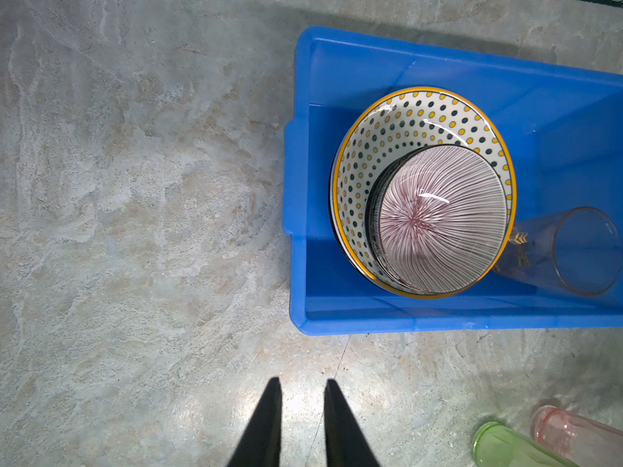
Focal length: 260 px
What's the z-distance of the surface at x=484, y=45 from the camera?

38 centimetres

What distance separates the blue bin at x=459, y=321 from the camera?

24 centimetres

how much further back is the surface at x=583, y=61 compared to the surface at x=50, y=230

15 centimetres

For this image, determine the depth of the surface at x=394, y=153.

30 centimetres

